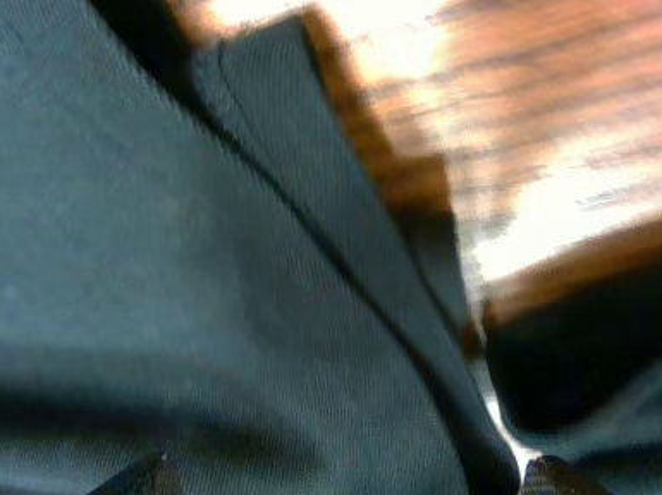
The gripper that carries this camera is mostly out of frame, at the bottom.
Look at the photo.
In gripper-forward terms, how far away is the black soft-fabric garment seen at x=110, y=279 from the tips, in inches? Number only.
1.8
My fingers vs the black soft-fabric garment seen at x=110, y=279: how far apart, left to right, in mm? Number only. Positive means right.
-56
